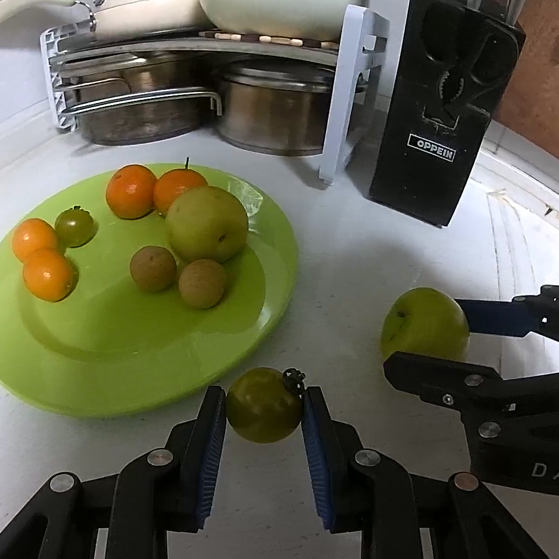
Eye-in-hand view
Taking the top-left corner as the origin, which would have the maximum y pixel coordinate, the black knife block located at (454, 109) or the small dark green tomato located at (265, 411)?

the small dark green tomato

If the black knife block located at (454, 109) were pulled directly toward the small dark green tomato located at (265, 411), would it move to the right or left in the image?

left

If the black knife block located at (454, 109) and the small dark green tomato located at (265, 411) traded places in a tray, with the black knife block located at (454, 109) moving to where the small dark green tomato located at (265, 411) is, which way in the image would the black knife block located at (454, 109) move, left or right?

left

